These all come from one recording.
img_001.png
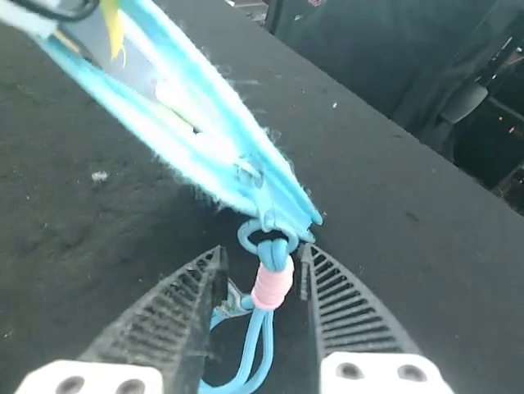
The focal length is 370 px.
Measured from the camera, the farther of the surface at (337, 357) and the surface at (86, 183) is the surface at (86, 183).
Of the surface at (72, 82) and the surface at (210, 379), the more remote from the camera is the surface at (72, 82).
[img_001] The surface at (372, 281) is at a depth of 281 mm.
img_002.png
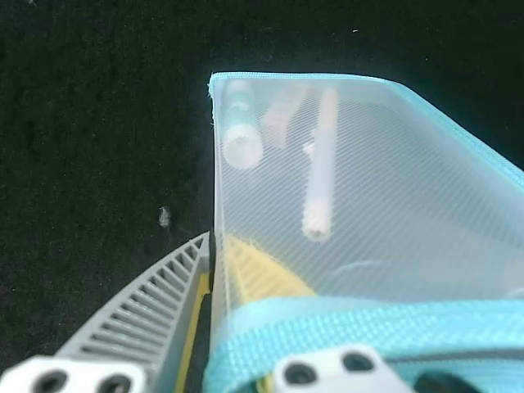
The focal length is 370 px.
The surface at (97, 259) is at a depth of 239 mm.
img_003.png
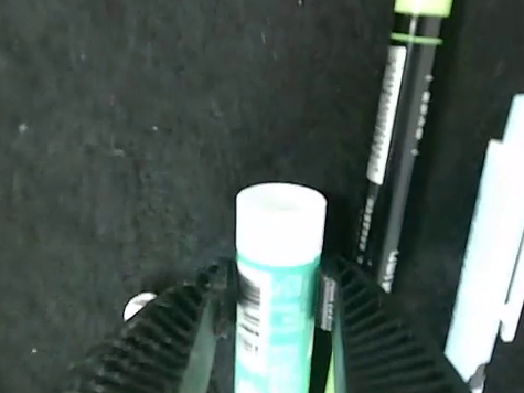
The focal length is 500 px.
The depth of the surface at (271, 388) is 124 mm.
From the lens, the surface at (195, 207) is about 124 mm away.
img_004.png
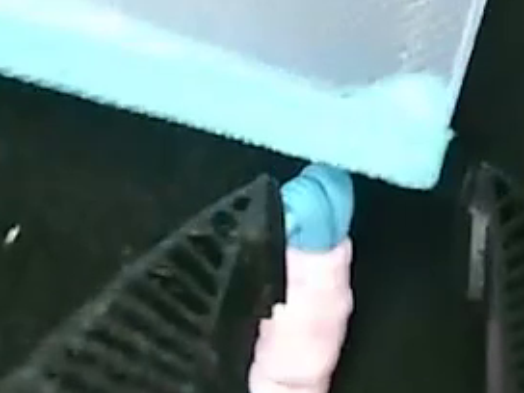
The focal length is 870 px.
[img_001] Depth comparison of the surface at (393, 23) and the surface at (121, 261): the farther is the surface at (393, 23).
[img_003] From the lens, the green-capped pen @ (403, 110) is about 105 mm away.
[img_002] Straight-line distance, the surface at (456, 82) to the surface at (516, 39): 57 mm.
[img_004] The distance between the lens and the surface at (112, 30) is 169 mm.
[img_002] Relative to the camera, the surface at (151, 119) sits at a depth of 250 mm.
